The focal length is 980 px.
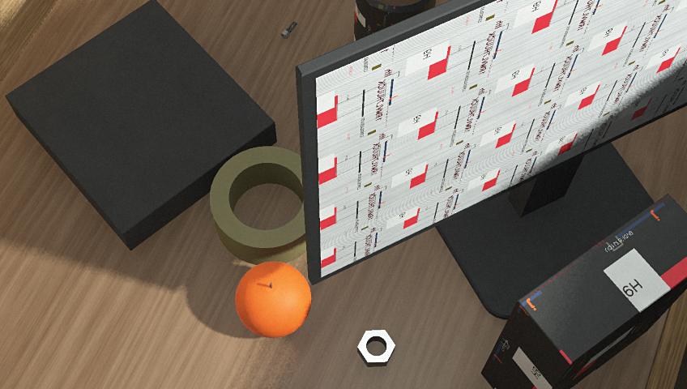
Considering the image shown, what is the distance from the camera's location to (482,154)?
791 mm

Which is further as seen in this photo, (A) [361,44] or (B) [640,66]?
(B) [640,66]

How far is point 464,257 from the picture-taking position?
3.292ft

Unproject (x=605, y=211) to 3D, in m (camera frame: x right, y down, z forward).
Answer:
(0.276, 0.018, 1.028)

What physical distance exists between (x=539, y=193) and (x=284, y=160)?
0.261 meters

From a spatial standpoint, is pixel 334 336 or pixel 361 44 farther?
pixel 334 336

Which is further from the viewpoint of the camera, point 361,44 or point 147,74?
point 147,74

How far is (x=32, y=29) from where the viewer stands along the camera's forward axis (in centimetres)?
125.3

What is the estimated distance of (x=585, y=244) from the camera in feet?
3.317

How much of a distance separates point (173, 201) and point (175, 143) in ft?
0.206

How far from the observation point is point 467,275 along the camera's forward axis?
3.269 feet

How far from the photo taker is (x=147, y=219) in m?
0.986

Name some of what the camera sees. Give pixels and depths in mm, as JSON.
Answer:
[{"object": "nut", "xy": [376, 337], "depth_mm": 963}, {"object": "box", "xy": [594, 304], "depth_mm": 769}]

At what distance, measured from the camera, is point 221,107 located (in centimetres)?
103.8

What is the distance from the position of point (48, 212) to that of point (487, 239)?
463 mm

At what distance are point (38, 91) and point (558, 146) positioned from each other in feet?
1.811

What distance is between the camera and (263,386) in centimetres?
95.3

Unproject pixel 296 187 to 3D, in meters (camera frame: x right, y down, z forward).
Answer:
(-0.049, -0.007, 1.026)
